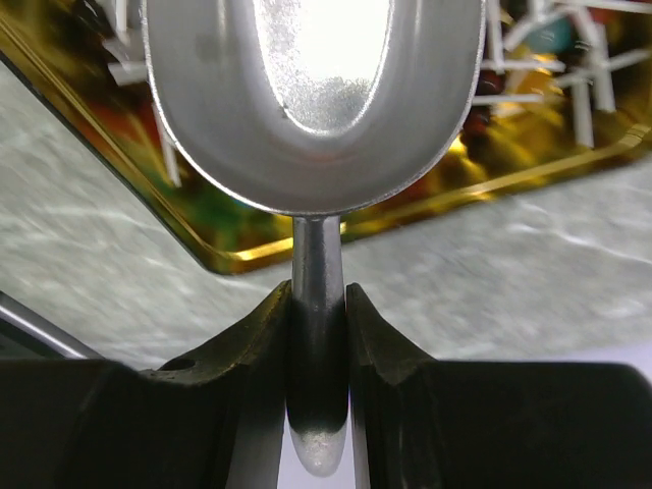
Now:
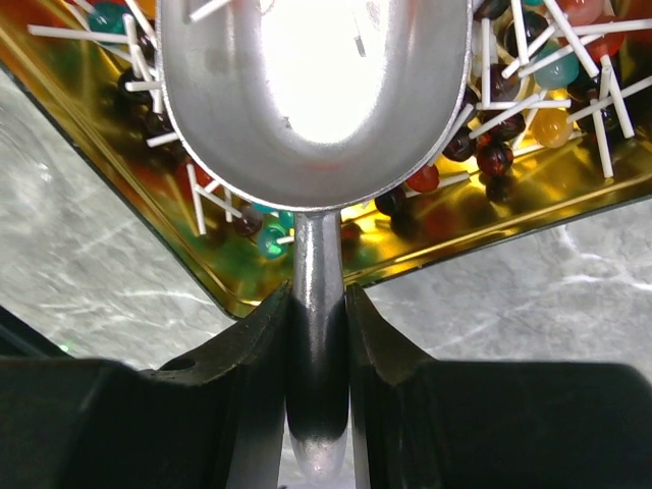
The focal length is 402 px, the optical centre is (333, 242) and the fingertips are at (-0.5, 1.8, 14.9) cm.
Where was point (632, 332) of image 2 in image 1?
[555, 280]
